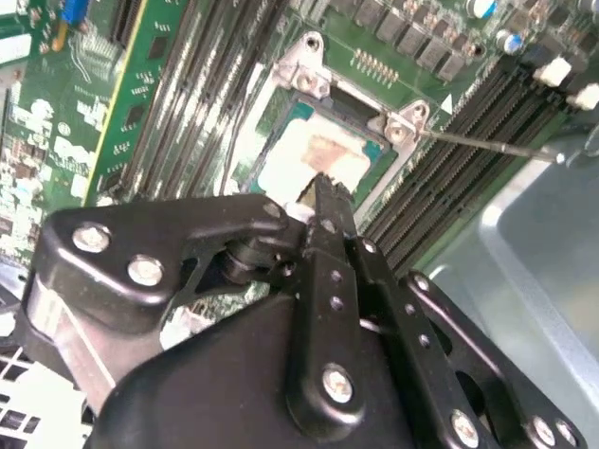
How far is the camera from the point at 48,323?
68 millimetres

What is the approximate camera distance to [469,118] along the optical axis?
0.17 m

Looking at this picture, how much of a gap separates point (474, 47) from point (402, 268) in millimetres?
118

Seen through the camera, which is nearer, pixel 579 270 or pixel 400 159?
pixel 579 270

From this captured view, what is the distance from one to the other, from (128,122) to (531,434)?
162 mm

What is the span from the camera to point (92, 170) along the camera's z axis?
148mm

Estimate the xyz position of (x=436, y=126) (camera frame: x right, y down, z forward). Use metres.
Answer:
(0.063, -0.045, 0.173)

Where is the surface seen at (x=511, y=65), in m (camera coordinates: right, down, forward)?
(0.086, -0.065, 0.151)

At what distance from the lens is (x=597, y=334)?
5.07 inches

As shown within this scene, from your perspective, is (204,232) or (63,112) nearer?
(204,232)

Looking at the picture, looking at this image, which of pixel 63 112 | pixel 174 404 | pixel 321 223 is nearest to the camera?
pixel 174 404

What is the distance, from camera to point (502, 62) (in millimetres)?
155

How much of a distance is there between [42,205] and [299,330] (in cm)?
18.7

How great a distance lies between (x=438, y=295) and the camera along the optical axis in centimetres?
11.7

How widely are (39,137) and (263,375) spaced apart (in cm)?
17.4

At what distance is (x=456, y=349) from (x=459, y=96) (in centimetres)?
11.3

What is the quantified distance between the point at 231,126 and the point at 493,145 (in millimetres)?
121

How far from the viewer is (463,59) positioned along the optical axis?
0.496ft

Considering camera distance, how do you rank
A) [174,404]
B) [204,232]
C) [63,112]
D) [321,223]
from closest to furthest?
[174,404] → [204,232] → [321,223] → [63,112]

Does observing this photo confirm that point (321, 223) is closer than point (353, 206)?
Yes

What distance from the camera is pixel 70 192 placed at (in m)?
0.19

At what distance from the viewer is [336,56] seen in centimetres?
15.5

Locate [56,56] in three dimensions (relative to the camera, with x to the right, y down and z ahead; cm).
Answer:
(-10.2, -7.0, 15.5)
